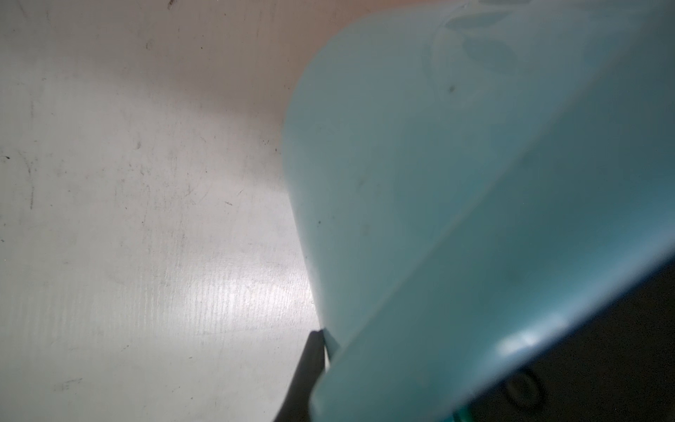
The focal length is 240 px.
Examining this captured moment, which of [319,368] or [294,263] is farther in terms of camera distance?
[294,263]

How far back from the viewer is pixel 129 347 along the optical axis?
0.211 metres

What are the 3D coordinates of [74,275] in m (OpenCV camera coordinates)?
(-0.208, 0.048, 0.186)

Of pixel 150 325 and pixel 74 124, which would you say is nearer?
pixel 74 124

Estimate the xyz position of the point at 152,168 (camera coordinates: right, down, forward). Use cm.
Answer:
(-15.3, -3.3, 19.6)

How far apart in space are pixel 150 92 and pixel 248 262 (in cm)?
15.9

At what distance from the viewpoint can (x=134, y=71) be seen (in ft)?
0.594

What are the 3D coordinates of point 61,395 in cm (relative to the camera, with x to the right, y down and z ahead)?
(-22.9, 14.4, 19.6)

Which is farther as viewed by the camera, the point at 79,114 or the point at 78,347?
the point at 78,347

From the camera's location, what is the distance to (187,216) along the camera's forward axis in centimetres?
21.2

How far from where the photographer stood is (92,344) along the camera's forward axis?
199mm

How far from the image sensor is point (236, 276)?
0.240m

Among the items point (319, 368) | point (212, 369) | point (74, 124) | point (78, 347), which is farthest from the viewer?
point (212, 369)

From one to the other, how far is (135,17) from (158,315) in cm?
23.0

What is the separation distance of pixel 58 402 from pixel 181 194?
0.619ft

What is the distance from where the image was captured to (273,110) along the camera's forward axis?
228mm

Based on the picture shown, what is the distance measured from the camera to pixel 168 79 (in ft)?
0.625

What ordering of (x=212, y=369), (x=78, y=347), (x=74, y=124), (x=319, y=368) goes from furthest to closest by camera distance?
(x=212, y=369) → (x=78, y=347) → (x=74, y=124) → (x=319, y=368)

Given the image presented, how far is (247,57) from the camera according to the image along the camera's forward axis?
0.211 meters

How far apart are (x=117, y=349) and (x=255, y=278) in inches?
4.91

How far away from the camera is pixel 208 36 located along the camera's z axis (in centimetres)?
19.7

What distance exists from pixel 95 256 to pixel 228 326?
127 mm

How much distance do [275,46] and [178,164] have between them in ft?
0.438
